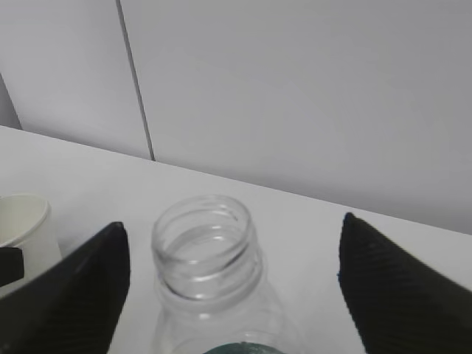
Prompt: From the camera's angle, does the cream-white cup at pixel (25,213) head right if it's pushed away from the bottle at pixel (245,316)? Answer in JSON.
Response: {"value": "no"}

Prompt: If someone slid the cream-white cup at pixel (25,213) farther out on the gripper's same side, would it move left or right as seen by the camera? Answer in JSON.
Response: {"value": "left"}

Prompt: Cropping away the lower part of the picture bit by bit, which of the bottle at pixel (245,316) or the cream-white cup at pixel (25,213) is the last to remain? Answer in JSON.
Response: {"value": "the cream-white cup"}

